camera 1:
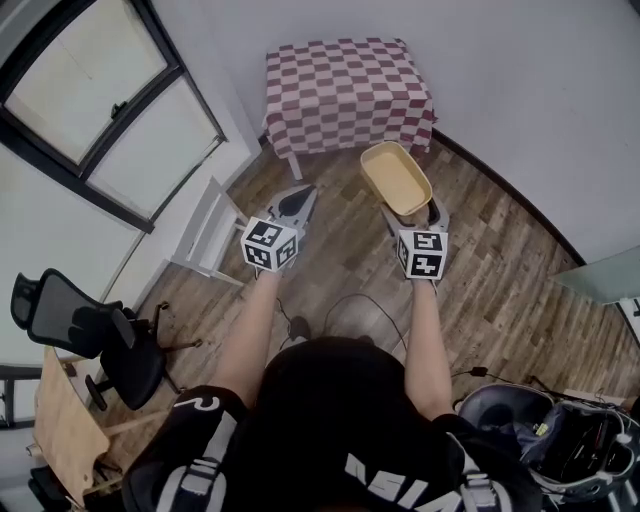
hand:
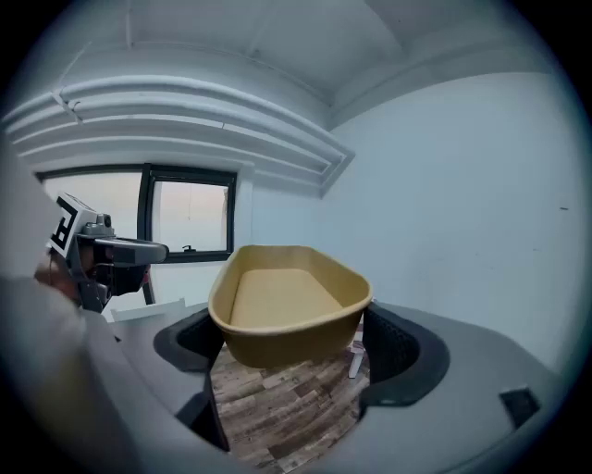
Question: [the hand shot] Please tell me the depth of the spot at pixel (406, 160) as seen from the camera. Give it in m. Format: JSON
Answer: {"answer_m": 0.93}

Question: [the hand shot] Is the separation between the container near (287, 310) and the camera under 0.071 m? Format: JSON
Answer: {"answer": false}

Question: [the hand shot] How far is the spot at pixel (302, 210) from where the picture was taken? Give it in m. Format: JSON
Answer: {"answer_m": 1.63}

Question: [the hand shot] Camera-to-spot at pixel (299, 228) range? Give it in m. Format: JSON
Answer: {"answer_m": 1.61}

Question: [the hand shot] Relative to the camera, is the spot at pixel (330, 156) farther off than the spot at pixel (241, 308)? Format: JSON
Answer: {"answer": true}

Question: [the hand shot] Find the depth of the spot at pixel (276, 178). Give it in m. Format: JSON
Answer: {"answer_m": 1.43}

